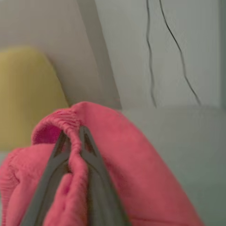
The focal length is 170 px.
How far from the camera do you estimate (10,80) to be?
0.532 metres

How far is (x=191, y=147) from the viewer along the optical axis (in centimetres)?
38.7

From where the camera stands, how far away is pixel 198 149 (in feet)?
1.250

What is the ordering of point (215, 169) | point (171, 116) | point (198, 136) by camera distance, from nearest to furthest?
point (215, 169) → point (198, 136) → point (171, 116)

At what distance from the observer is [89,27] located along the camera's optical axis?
2.343 ft

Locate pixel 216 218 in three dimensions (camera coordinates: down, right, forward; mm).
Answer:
(143, 139, 252)

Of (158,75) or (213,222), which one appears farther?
(158,75)

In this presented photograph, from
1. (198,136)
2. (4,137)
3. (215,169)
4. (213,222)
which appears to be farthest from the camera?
(4,137)

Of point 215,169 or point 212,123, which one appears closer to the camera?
point 215,169

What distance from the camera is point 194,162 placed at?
1.148ft

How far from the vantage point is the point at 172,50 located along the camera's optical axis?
3.105 feet

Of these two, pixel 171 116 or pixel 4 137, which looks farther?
pixel 4 137

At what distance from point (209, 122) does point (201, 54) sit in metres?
0.591

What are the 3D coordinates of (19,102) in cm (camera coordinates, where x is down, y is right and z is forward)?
(-3.9, -32.7, 55.0)

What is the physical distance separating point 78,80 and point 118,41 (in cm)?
34.2

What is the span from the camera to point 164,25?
0.903 meters

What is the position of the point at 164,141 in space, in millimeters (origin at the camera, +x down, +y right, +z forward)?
(65, 114, 417)

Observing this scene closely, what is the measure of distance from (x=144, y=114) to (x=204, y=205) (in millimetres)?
322

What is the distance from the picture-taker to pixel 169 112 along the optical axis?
540mm

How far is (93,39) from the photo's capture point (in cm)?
74.2

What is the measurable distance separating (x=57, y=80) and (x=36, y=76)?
0.139 meters

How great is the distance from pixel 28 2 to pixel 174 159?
0.786m

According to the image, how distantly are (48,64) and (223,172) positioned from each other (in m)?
0.668
